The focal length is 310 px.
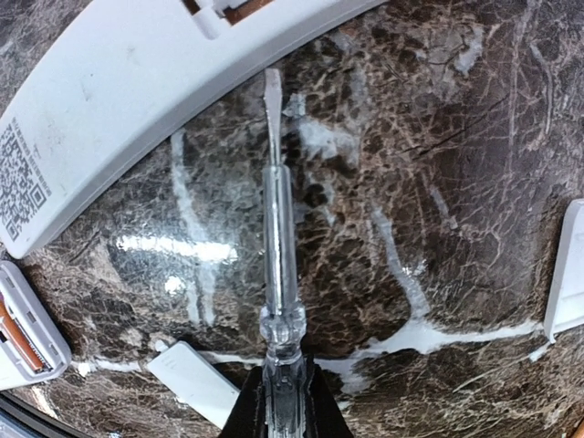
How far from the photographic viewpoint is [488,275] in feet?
0.258

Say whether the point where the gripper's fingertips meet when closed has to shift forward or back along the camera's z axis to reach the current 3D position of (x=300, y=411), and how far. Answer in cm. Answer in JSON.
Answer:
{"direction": "back", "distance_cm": 2.6}

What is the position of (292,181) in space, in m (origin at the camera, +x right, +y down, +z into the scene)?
(0.002, -0.010, 0.078)

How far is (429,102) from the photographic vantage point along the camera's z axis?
0.223ft

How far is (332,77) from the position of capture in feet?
0.227

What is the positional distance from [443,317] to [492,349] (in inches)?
1.11

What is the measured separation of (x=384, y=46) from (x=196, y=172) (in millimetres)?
58

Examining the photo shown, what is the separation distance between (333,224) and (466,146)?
0.041m

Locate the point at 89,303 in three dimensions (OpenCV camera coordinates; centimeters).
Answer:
(-7.2, 3.1, 9.8)

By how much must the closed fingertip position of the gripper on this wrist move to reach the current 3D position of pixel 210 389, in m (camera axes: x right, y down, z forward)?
(-0.026, 0.008, 0.004)

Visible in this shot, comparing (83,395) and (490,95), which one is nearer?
(490,95)

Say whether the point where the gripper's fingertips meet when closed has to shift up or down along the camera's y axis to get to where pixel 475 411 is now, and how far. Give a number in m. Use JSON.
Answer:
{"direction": "down", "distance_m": 0.026}

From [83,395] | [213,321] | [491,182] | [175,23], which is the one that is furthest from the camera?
[83,395]

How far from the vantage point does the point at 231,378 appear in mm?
99

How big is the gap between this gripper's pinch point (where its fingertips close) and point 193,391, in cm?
3.5

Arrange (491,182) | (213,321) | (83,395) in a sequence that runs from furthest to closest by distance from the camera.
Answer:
1. (83,395)
2. (213,321)
3. (491,182)

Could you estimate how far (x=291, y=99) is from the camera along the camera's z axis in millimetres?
72

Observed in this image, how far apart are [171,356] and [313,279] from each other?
2.24 inches

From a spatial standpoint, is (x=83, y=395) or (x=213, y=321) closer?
(x=213, y=321)

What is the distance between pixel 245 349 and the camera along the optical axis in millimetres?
94

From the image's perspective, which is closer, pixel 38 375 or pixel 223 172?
pixel 223 172

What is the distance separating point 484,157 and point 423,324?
5.2 centimetres

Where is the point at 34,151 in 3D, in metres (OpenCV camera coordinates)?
(-0.063, -0.017, 0.060)

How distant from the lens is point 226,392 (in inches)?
3.83

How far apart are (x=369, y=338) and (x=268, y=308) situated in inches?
1.36

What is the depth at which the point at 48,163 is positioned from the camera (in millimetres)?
61

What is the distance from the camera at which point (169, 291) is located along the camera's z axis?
91 mm
